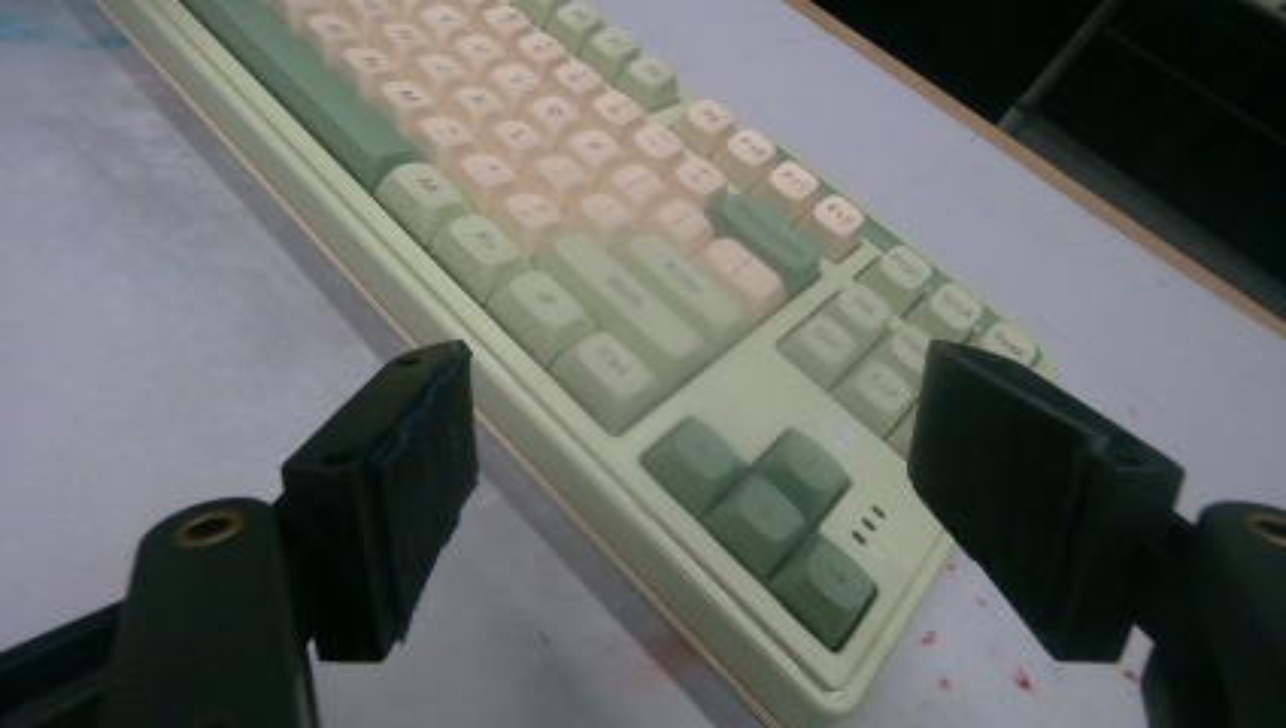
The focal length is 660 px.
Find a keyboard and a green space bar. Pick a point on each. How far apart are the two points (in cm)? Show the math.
Keyboard: pixel (574, 222), depth ~ 18.6 cm
Green space bar: pixel (359, 138), depth ~ 17.7 cm
Difference in the image plane ~ 6.1 cm
Depth difference = 18.6 - 17.7 = 0.9 cm
Distance = sqrt(difference in the image plane**2 + depth difference**2) = sqrt(6.1**2 + 0.9**2) = 6.2 cm
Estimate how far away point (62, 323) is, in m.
0.148
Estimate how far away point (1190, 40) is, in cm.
121.3
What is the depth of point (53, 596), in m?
0.117
